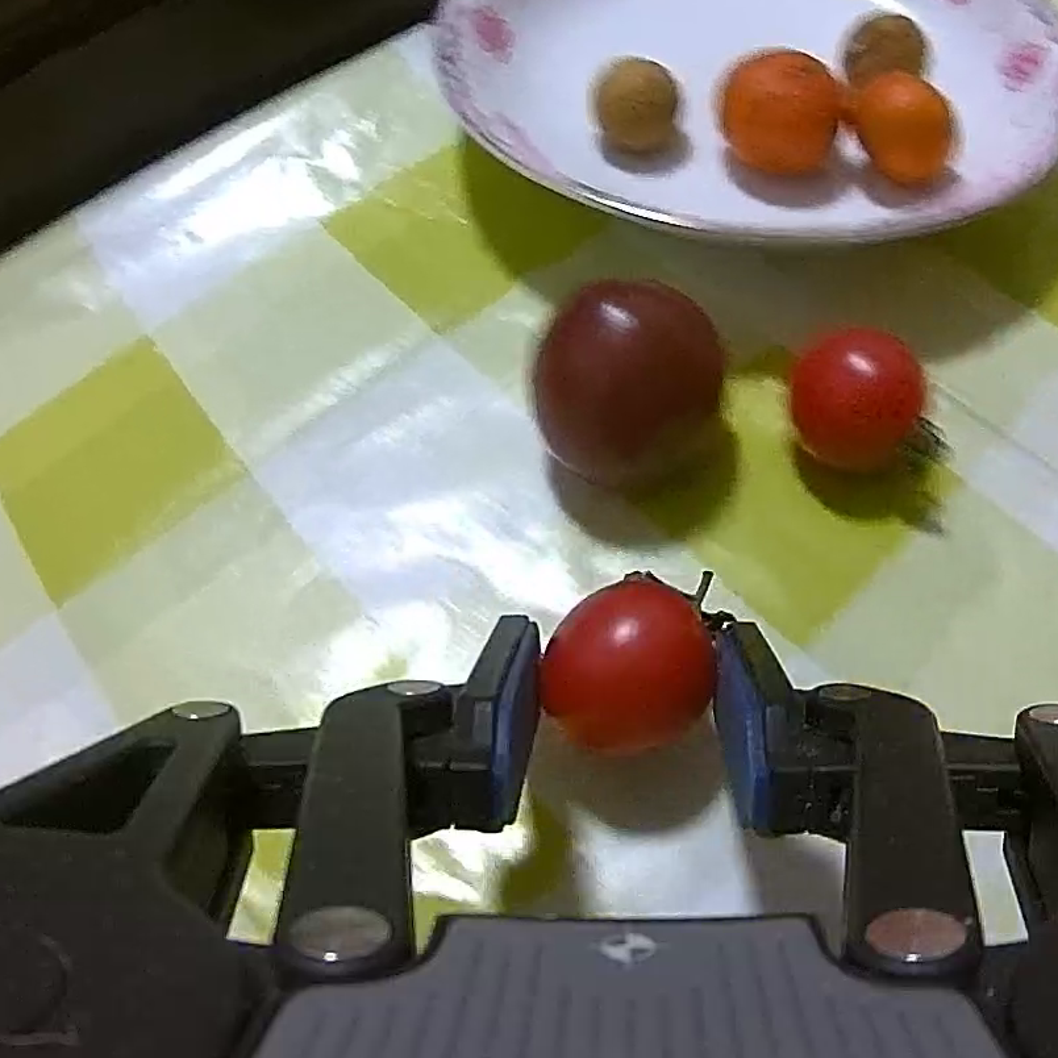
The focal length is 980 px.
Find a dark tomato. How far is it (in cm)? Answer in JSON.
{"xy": [628, 379], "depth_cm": 18.4}
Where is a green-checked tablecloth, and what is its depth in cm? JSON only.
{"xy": [90, 450], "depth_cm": 21.0}
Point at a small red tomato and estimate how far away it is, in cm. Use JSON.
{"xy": [628, 665], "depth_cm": 13.6}
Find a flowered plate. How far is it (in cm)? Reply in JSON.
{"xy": [563, 26], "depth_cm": 28.8}
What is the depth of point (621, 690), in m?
0.135
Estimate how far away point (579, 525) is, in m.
0.199
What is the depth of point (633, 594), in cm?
14.4
